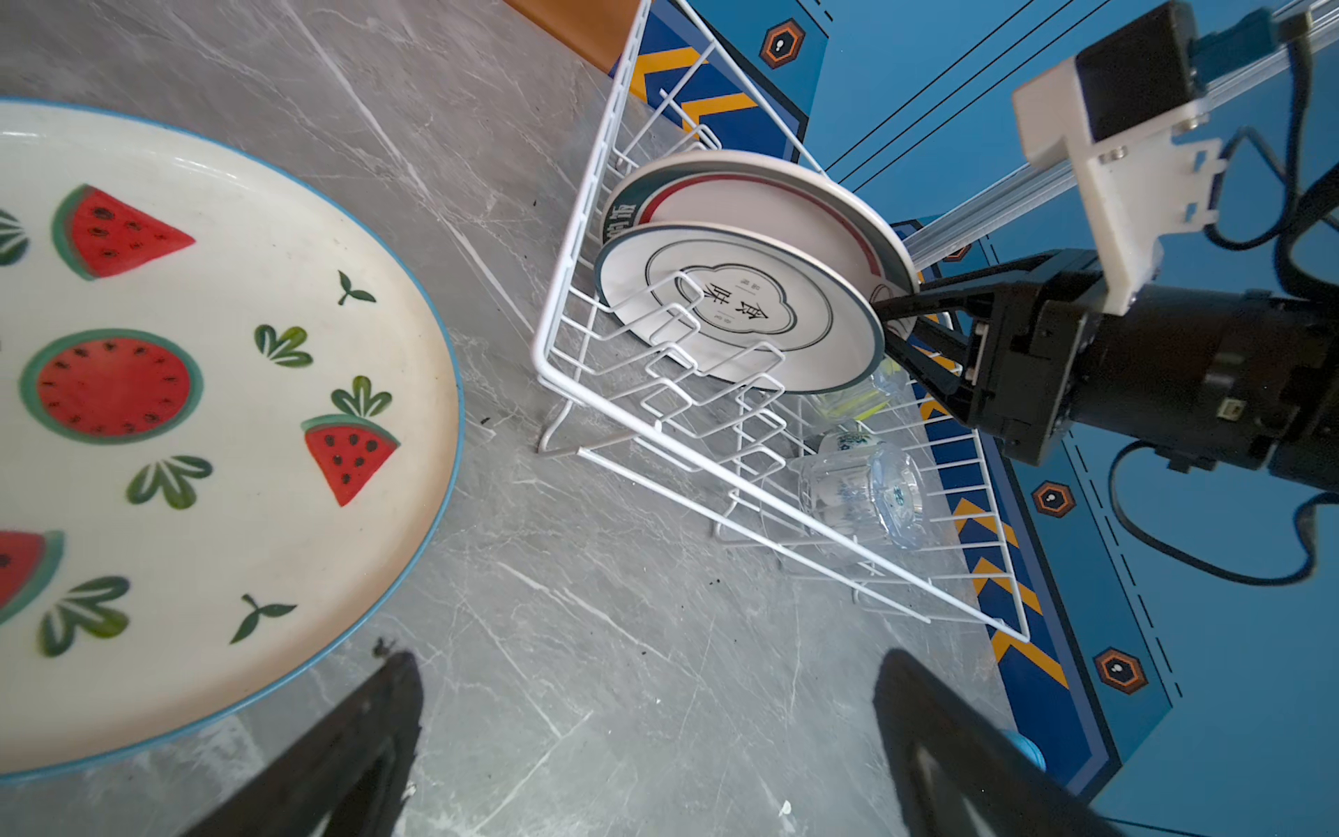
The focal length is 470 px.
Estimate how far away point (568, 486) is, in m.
0.29
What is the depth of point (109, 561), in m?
0.15
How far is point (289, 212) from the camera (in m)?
0.21
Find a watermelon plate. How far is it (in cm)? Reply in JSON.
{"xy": [217, 405], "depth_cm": 17.6}
